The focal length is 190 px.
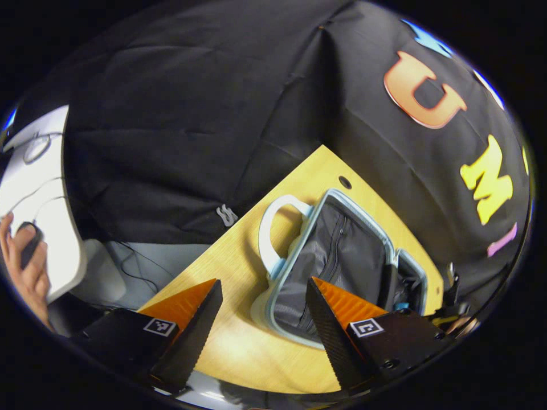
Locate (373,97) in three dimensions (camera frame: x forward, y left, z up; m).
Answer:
(0.431, -0.329, 0.401)

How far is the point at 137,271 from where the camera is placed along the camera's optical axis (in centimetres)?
62.9

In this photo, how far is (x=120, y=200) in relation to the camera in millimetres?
534

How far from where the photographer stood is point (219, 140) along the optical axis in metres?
0.584

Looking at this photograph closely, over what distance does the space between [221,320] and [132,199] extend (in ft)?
2.164

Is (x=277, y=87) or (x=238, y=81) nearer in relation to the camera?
(x=238, y=81)

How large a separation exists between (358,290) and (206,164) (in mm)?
650

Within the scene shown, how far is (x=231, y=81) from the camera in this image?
409mm

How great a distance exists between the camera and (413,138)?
0.442 metres

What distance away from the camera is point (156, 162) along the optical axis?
517mm

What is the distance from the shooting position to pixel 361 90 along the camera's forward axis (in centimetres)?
43.5

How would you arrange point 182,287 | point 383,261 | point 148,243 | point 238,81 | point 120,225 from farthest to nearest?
point 148,243 > point 120,225 > point 238,81 > point 383,261 > point 182,287

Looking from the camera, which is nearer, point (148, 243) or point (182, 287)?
point (182, 287)

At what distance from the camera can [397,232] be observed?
0.565 m

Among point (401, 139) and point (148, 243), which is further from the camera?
point (148, 243)

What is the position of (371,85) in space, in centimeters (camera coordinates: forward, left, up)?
(40.6, -32.1, 44.4)

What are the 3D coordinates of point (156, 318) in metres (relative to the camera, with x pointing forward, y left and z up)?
(0.065, 0.063, -0.069)

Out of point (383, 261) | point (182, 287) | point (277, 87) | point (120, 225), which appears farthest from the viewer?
point (120, 225)

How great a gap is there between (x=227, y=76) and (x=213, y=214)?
70.6 cm

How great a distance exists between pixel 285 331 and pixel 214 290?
0.112 metres

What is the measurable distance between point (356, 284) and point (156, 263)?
843 millimetres

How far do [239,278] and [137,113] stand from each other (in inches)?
21.17

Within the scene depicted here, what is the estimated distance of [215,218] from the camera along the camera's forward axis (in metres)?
0.899
